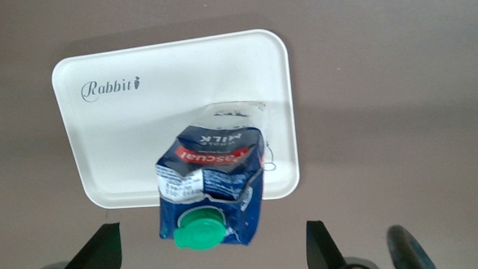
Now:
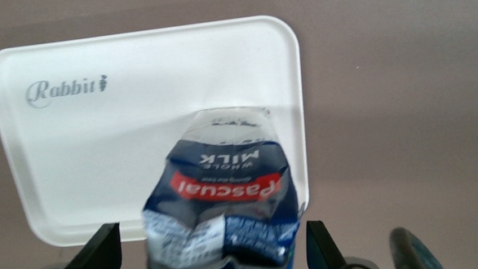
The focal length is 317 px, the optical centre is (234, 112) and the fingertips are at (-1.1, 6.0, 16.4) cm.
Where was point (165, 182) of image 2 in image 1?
[172, 150]
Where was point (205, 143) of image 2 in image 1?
[206, 128]
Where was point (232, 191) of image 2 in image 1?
[216, 159]
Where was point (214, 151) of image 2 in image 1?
[211, 133]
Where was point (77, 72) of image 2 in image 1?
[118, 75]
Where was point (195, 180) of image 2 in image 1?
[193, 152]
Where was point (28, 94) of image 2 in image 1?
[82, 91]
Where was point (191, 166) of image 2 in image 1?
[193, 143]
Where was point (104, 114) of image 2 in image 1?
[137, 106]
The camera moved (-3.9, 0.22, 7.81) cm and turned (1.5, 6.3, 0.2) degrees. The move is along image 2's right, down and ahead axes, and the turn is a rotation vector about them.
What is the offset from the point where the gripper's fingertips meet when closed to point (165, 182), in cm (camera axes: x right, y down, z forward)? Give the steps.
In image 1: (172, 150)
Lens distortion: small
Without the rotation = (172, 150) rotated by (-1.5, -6.3, -0.2) degrees = (135, 160)
Parallax in x = 135 − 165 = -30 px
Pixels from centre = 135 − 234 = -99 px
Depth = (focal length × move right − pixels from centre × move ahead) / parallax = (317 × (-3.9) − (-99) × 7.81) / (-30) = (-1236.3 − (-773.19)) / (-30) = -463.11 / (-30) = 15.4 cm
Right of the camera = (x − centre x) × depth / focal length = (165 − 234) × 15.4 / 317 = -3.4 cm
Down from the camera = (y − centre y) × depth / focal length = (182 − 112) × 15.4 / 317 = 3.4 cm
Offset = (right, down, depth) − fingertips = (-3.4, 3.4, 15.4) − (-1.1, 6.0, 16.4) = (-2.3, -2.6, -1.0) cm
Between the fingers? no
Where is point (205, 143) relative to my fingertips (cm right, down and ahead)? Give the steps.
In image 1: (206, 128)
Lens distortion: small
Without the rotation = (206, 128) rotated by (-1.5, -6.3, -0.2) degrees = (170, 137)
Parallax in x = 170 − 205 = -35 px
Pixels from centre = 170 − 234 = -64 px
Depth = (focal length × move right − pixels from centre × move ahead) / parallax = (317 × (-3.9) − (-64) × 7.81) / (-35) = (-1236.3 − (-499.84)) / (-35) = -736.46 / (-35) = 21.0 cm
Right of the camera = (x − centre x) × depth / focal length = (205 − 234) × 21.0 / 317 = -1.9 cm
Down from the camera = (y − centre y) × depth / focal length = (143 − 112) × 21.0 / 317 = 2.1 cm
Offset = (right, down, depth) − fingertips = (-1.9, 2.1, 21.0) − (-1.1, 6.0, 16.4) = (-0.8, -3.9, 4.6) cm
Between the fingers? no
